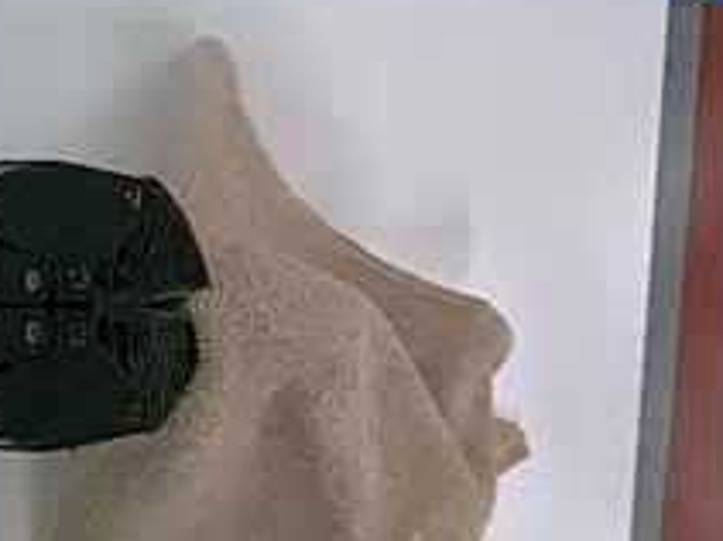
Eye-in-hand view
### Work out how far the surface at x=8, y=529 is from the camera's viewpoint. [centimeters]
From the viewpoint of this photo, the surface at x=8, y=529 is 32.1 centimeters away.

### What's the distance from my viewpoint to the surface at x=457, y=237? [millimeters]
Looking through the camera, the surface at x=457, y=237 is about 453 millimeters away.

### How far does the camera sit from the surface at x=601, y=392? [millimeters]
The surface at x=601, y=392 appears at a camera distance of 593 millimeters.

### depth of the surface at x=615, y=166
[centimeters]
The surface at x=615, y=166 has a depth from the camera of 53.8 centimeters.

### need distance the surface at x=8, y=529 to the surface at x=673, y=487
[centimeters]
The straight-line distance between the surface at x=8, y=529 and the surface at x=673, y=487 is 275.0 centimeters.

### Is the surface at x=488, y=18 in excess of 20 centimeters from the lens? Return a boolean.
true

